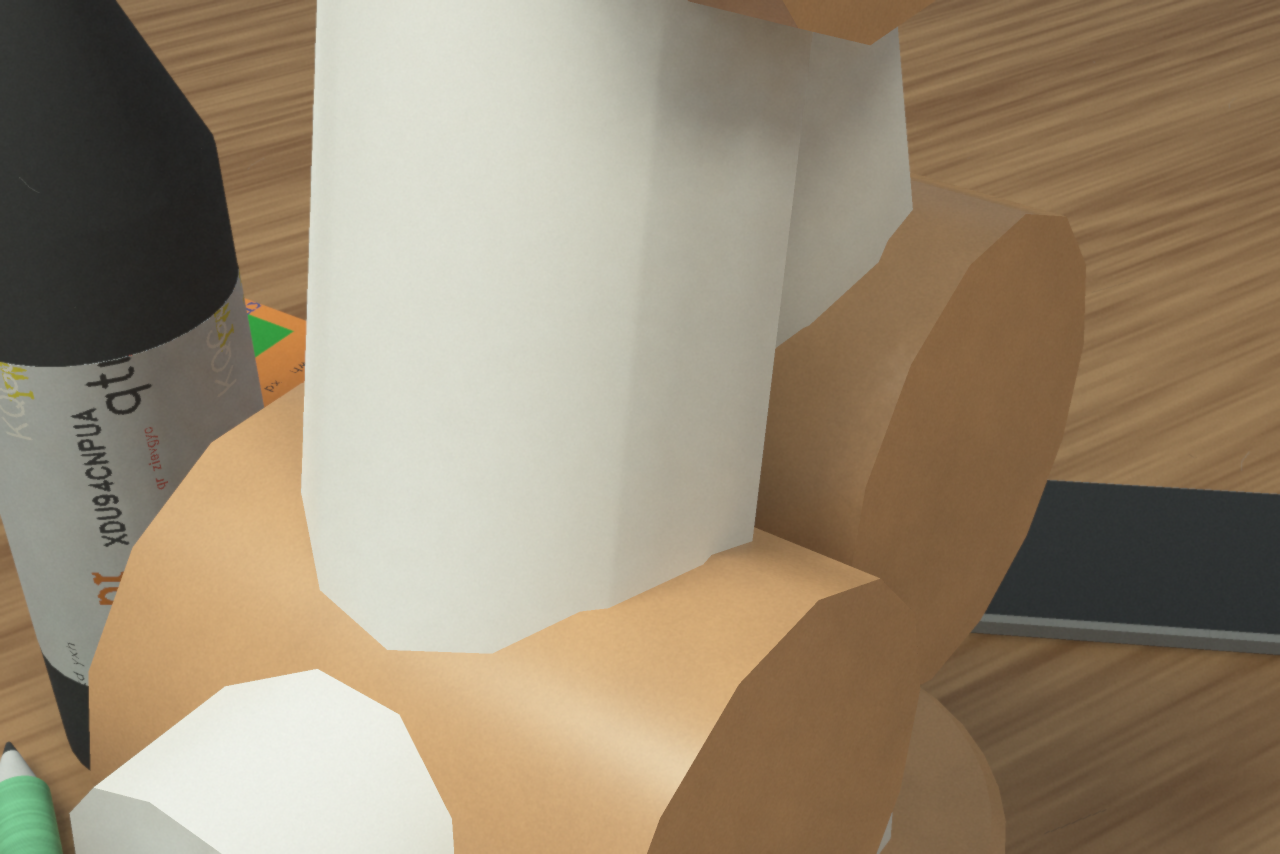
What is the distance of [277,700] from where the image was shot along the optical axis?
29.7 centimetres

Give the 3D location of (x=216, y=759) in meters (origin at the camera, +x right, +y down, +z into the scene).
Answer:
(-0.067, 0.052, 0.287)

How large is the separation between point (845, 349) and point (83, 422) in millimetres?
217

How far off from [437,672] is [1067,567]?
34.7cm

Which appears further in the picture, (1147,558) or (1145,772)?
(1147,558)

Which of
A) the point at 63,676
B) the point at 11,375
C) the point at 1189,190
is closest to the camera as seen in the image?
the point at 11,375

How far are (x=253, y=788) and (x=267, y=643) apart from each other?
0.03 meters

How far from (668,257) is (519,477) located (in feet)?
0.14

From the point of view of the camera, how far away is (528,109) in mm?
265

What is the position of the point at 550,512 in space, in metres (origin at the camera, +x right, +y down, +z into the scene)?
(-0.014, 0.013, 0.286)

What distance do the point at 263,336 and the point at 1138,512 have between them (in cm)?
30.1

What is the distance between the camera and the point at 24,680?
1.893 ft

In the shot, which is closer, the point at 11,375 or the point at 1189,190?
the point at 11,375

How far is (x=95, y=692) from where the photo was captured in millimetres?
327

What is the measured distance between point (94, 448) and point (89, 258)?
0.06 m

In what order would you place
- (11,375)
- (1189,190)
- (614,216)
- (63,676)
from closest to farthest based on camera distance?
(614,216), (11,375), (63,676), (1189,190)

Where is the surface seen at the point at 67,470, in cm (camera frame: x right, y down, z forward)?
(-14.7, 1.1, 46.8)

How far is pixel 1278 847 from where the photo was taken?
1.663 feet

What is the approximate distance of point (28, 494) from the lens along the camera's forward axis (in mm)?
477

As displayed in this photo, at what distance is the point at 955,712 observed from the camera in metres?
0.55

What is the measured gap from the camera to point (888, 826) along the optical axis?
46.3cm

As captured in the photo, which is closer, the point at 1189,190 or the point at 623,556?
the point at 623,556

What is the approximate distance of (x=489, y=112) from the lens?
0.27 meters
